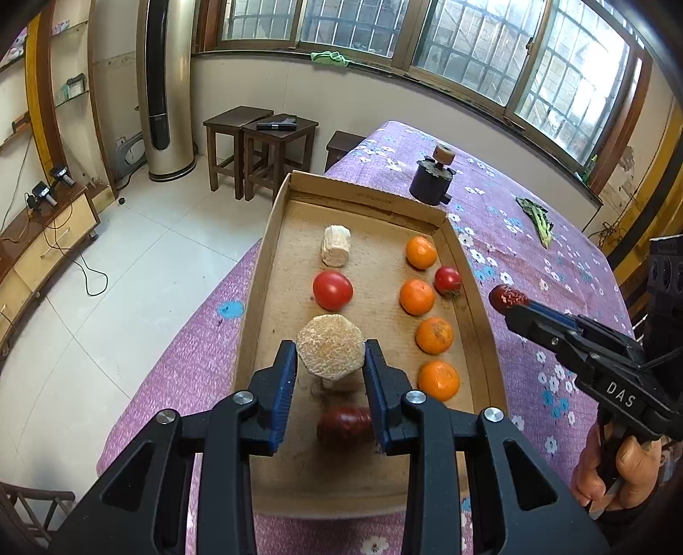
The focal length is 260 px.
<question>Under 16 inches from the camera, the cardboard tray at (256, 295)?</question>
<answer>yes</answer>
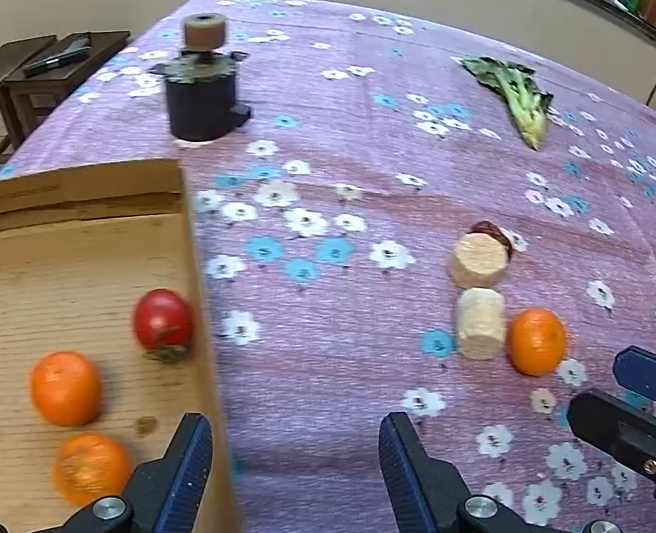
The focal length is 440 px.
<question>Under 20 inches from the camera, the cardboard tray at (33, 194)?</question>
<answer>yes</answer>
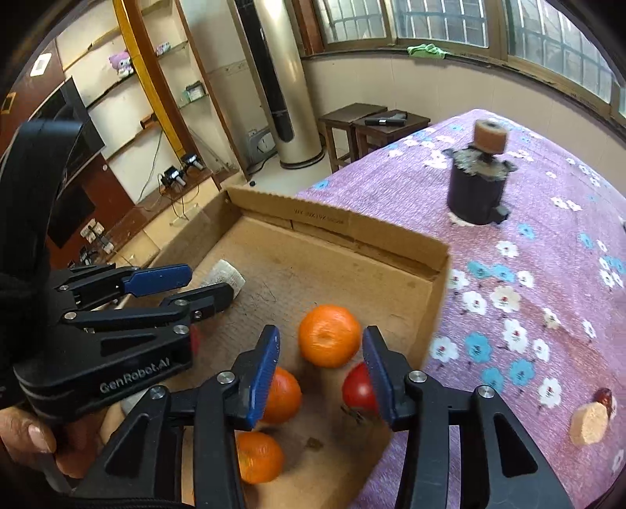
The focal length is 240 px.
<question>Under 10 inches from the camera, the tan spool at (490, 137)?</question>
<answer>yes</answer>
